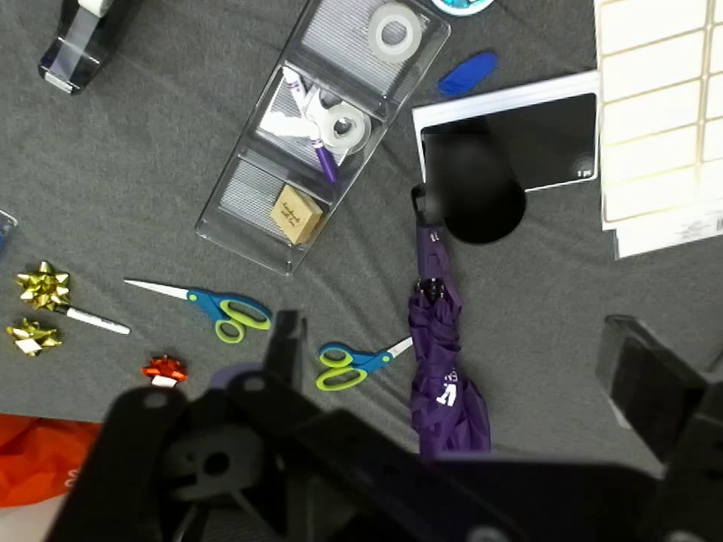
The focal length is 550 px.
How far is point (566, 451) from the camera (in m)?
0.957
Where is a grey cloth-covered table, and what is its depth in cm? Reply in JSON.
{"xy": [136, 165], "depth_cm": 65.6}
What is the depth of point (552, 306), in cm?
77.1
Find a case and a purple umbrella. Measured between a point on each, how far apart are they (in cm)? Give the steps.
Case: at (232, 229), depth ≈ 70.6 cm
Purple umbrella: at (434, 354), depth ≈ 76.2 cm
Difference across the image ≈ 31.6 cm
Depth difference = 76.2 - 70.6 = 5.6 cm
Total distance = sqrt(difference across the image^2 + depth difference^2) = sqrt(31.6^2 + 5.6^2) = 32.1 cm
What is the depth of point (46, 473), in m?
1.782
